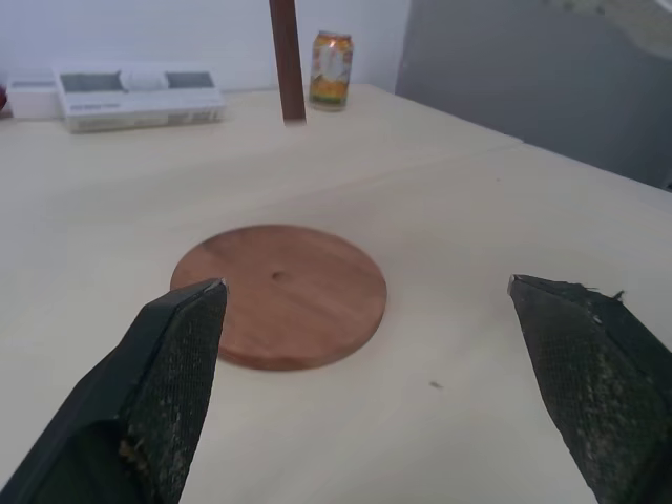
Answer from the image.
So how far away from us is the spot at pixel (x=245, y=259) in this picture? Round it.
about 11 inches
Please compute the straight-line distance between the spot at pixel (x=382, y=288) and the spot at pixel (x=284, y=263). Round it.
about 3 inches
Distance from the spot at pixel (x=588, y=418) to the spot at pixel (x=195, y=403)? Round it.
about 3 inches
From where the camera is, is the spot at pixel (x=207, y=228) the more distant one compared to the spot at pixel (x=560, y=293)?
yes
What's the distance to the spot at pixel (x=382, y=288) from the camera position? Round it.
about 11 inches
